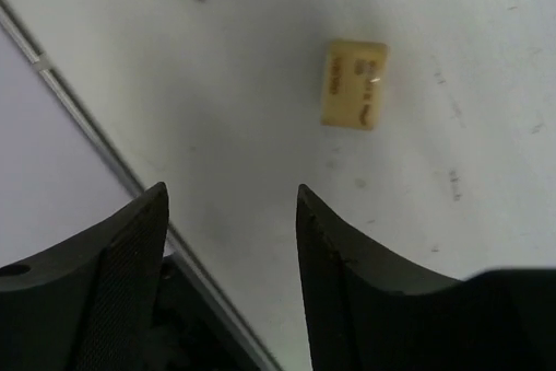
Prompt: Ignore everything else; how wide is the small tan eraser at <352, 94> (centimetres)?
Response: The real-world width of the small tan eraser at <352, 94> is close to 2.2cm.

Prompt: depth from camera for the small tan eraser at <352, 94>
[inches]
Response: From where the picture was taken, the small tan eraser at <352, 94> is about 6.6in away.

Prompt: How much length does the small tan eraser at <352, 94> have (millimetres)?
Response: The real-world length of the small tan eraser at <352, 94> comes to approximately 34mm.

